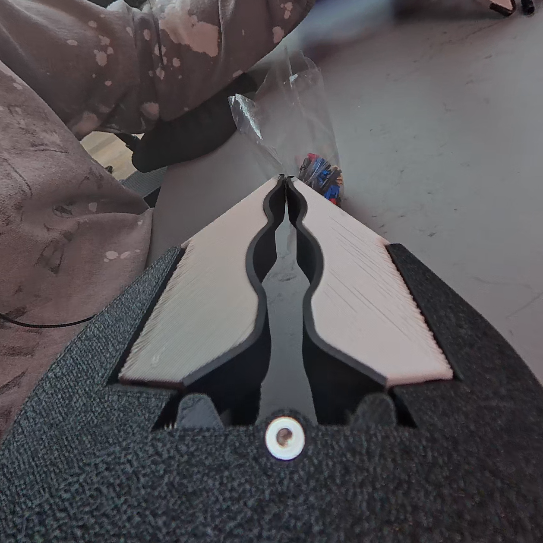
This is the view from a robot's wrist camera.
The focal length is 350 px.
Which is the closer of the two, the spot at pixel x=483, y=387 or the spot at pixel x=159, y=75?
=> The spot at pixel x=483, y=387.
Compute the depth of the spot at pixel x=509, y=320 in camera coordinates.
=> Roughly 142 mm.
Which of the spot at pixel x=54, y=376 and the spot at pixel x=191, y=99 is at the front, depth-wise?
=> The spot at pixel x=54, y=376.
